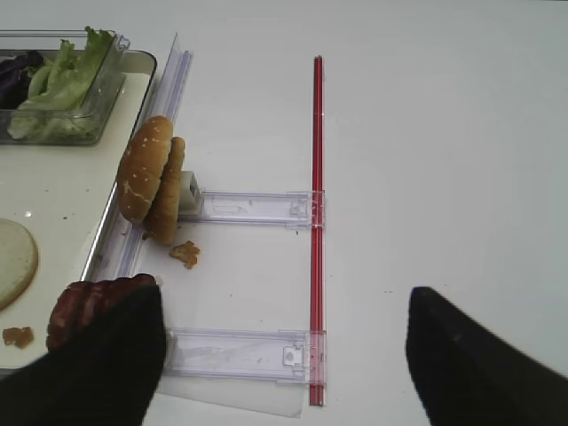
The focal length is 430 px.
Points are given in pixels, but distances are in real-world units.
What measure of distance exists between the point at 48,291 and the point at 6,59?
29.3 cm

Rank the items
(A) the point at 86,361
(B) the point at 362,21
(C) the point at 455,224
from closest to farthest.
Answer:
1. (A) the point at 86,361
2. (C) the point at 455,224
3. (B) the point at 362,21

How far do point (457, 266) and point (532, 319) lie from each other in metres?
0.064

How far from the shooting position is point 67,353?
82mm

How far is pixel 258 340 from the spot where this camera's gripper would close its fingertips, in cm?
22.0

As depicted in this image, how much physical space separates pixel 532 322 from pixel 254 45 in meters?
0.420

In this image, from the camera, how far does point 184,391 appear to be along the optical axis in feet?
1.003

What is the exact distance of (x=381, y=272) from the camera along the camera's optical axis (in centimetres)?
35.4

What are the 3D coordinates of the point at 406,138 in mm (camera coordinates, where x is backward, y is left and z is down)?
(-445, -123, -63)

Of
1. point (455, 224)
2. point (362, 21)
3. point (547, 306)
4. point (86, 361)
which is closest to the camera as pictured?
point (86, 361)

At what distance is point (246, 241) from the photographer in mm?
376

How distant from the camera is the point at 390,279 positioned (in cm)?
35.1

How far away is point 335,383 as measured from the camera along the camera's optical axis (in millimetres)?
306

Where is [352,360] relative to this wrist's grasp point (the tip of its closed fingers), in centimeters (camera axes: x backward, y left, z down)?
(-19.5, -4.8, 8.4)

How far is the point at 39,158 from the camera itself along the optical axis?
431 millimetres

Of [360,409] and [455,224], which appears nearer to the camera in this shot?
[360,409]

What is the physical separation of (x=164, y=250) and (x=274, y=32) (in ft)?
1.086

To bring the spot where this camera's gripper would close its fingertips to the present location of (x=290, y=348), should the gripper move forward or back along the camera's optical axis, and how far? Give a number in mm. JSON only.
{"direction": "forward", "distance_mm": 201}

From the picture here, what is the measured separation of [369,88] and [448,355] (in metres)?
0.435

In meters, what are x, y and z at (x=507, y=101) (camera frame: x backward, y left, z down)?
(-0.478, -0.241, -0.107)

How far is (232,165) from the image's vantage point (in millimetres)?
426

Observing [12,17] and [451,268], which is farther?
[12,17]

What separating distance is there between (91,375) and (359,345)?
268mm

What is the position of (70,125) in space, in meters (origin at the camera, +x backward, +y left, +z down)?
(-0.418, 0.207, -0.071)

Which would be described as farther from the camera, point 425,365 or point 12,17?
point 12,17

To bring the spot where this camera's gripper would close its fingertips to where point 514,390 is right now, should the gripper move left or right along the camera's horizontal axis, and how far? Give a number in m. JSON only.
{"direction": "right", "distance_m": 0.037}

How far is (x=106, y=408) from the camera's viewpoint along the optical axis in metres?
0.086
